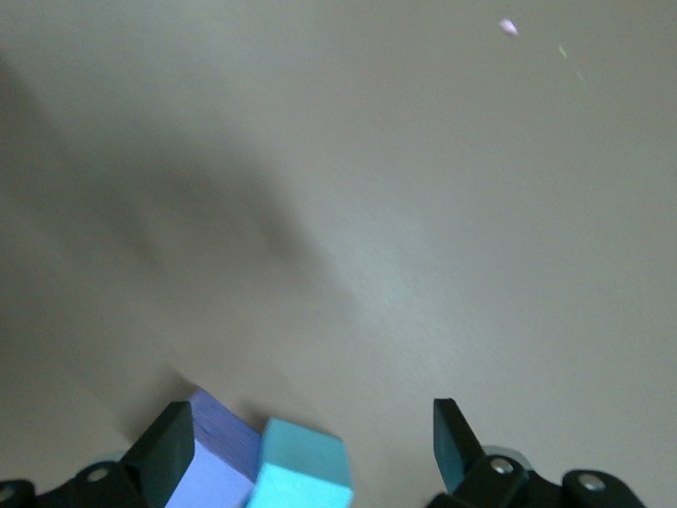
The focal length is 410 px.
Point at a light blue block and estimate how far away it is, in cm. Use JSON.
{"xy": [305, 466], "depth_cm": 27.3}
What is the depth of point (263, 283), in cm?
29.9
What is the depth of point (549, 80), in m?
0.31
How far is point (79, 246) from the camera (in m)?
0.28
